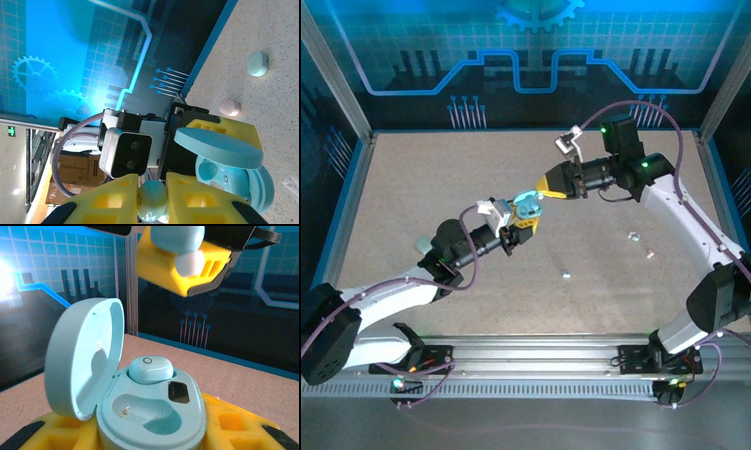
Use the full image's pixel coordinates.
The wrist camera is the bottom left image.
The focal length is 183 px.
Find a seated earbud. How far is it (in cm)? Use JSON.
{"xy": [150, 368], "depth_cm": 8.1}
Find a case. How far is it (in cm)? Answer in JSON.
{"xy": [123, 387], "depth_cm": 7.4}
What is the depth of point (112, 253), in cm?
72.0
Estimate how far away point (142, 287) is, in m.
0.82
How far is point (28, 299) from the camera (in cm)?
50.8
